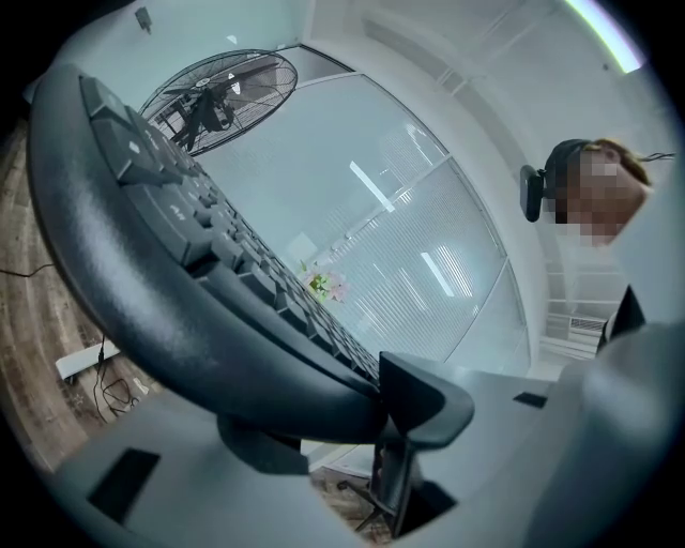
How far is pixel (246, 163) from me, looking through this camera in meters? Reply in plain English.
Around 0.667 m.
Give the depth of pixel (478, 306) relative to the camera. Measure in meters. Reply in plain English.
Its depth is about 1.001 m.
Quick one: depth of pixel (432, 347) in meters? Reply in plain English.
Pixel (432, 347) sits about 0.898 m away.
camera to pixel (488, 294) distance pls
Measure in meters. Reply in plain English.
About 1.031 m from the camera.
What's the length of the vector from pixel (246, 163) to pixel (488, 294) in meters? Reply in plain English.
Close to 1.860 m.
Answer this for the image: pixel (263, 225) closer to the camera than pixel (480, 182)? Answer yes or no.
yes
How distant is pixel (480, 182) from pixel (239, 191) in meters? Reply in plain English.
Close to 1.762 m.
